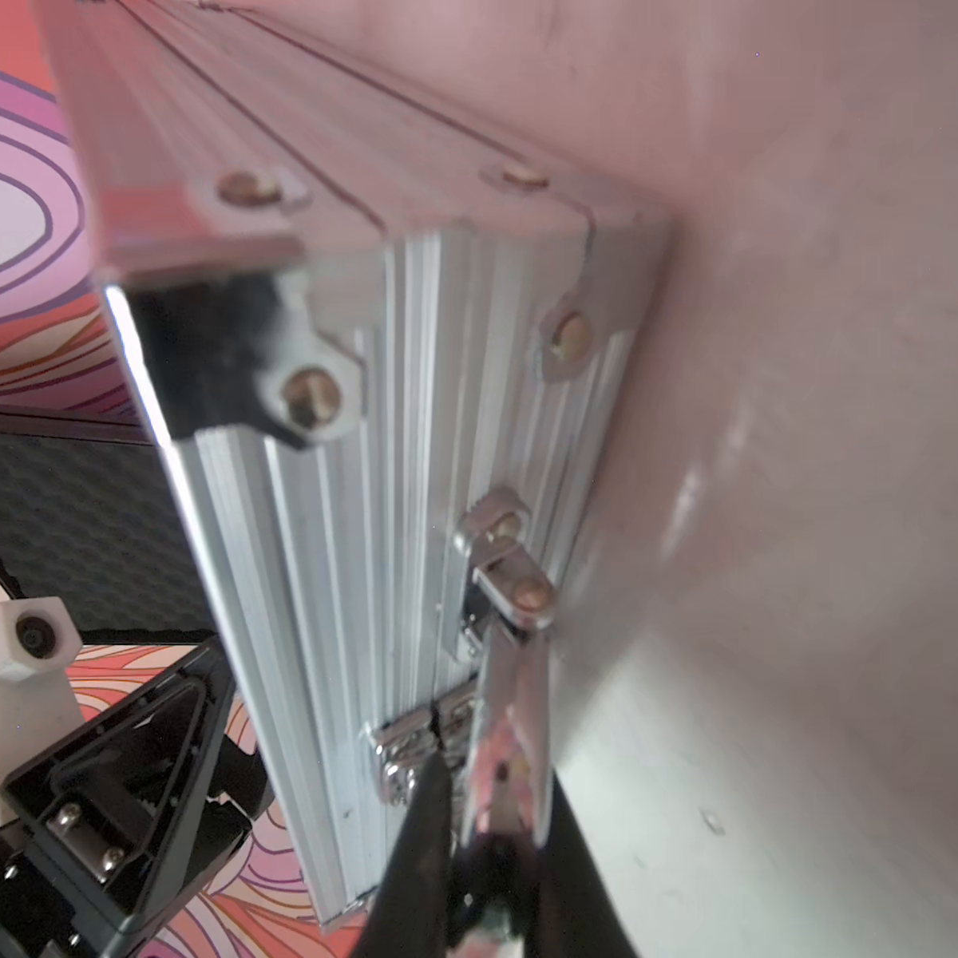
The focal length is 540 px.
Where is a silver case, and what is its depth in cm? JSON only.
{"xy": [431, 264], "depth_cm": 5.8}
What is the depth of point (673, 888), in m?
0.117
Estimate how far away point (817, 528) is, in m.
0.070
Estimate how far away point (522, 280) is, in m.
0.065
